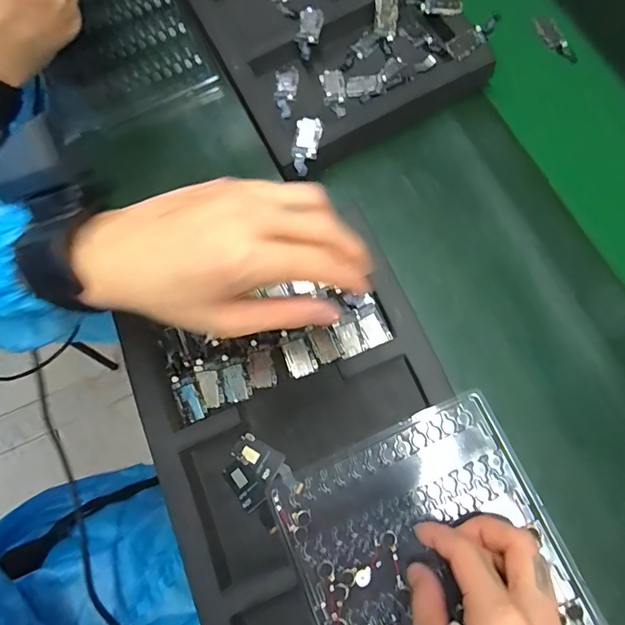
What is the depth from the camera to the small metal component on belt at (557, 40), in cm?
46.3
